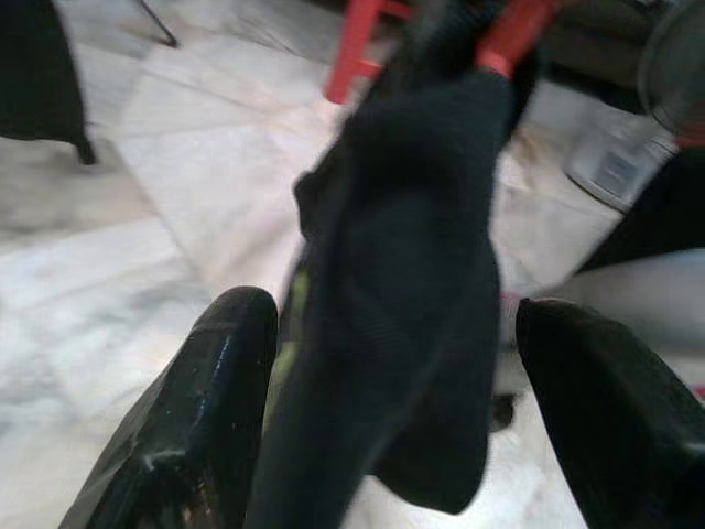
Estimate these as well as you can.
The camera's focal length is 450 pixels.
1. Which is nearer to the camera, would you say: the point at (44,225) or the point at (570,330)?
point at (570,330)
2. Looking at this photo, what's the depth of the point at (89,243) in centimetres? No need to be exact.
85
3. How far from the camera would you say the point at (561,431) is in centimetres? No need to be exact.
8
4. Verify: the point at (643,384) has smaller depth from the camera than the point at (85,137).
yep
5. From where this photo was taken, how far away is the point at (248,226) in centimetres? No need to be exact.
94
